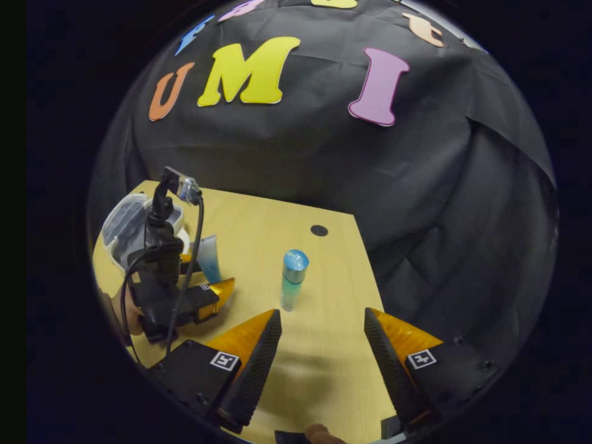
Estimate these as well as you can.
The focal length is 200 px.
[request] What is the distance between the camera and the point at column 240, row 197? Reply in plain English.
[reply] From the viewpoint of this photo, the point at column 240, row 197 is 69.9 cm away.
[request] camera to the tube at column 209, row 258 distance pls
Reply in plain English.
[reply] The tube at column 209, row 258 lies at roughly 30.2 cm from the camera.
[request] I'm wondering how far the bottle at column 293, row 279 is from the tube at column 209, row 258. Reply in plain English.
[reply] The distance of the tube at column 209, row 258 from the bottle at column 293, row 279 is about 15.1 cm.
[request] Report the depth value at the bottle at column 293, row 279. Reply in plain English.
[reply] From where the picture was taken, the bottle at column 293, row 279 is about 27.0 cm away.
